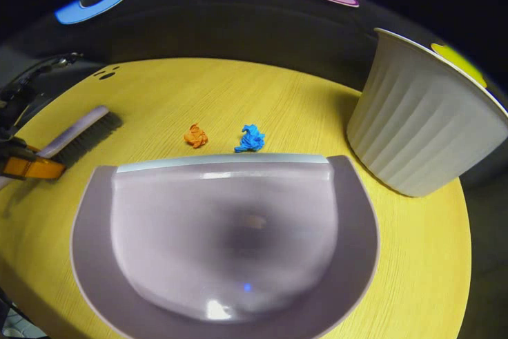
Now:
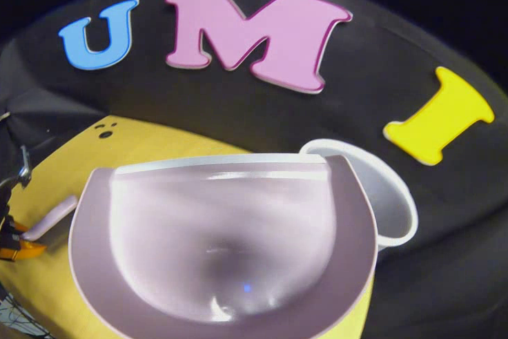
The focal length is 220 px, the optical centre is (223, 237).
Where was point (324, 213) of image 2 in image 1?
moved
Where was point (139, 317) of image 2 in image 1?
moved
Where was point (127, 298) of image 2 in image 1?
moved
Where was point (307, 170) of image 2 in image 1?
moved
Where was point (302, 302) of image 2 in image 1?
moved
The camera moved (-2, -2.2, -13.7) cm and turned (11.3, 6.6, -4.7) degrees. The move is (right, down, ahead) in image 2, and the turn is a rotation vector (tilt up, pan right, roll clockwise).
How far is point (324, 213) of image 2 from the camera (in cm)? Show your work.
In image 1: it moved, so can't triangulate
Estimated depth ≈ 15.9 cm
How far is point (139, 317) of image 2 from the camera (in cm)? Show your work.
In image 1: it moved, so can't triangulate
Estimated depth ≈ 12.3 cm
